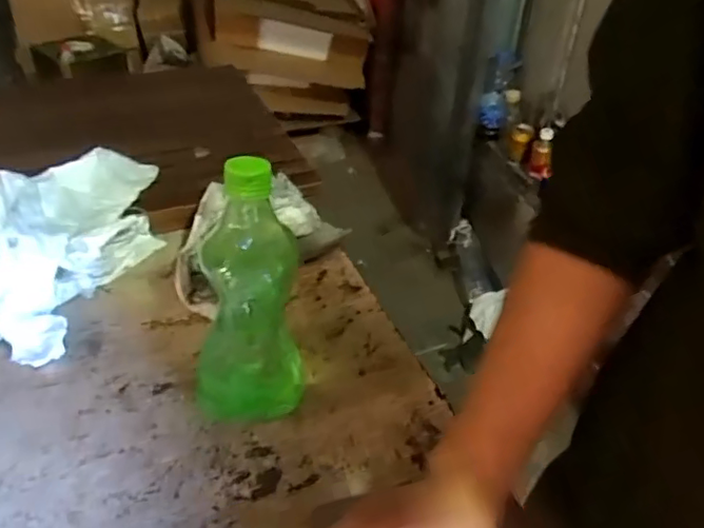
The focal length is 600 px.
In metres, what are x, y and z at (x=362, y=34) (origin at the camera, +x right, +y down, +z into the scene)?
(0.042, -0.890, 2.331)

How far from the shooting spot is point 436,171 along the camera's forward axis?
1.948m

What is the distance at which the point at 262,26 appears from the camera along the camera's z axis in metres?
2.240

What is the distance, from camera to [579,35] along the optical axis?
4.916 feet

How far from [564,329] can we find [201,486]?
26.6cm

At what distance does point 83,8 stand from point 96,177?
2.206 meters

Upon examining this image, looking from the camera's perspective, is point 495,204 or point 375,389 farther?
point 495,204

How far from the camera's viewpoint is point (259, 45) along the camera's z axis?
90.18 inches

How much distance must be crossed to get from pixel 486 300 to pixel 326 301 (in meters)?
1.201

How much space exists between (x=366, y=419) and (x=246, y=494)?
0.347 ft

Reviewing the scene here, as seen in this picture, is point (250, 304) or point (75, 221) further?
point (75, 221)

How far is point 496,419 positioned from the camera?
0.346 meters

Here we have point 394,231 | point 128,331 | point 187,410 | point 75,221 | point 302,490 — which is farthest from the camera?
point 394,231

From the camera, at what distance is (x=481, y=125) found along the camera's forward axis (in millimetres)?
1782

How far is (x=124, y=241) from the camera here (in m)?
0.590

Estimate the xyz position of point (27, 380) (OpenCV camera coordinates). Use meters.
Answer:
(-0.253, 0.092, 0.486)

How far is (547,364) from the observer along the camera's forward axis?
1.142 feet

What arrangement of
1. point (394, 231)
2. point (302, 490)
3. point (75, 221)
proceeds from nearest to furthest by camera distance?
point (302, 490)
point (75, 221)
point (394, 231)

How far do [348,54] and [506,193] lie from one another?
35.78 inches

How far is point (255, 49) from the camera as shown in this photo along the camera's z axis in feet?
7.521

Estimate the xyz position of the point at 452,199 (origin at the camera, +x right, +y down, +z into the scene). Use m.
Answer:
(0.329, -0.209, 1.938)

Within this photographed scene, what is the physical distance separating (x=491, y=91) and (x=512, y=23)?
0.630 feet

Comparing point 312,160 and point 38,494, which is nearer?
point 38,494
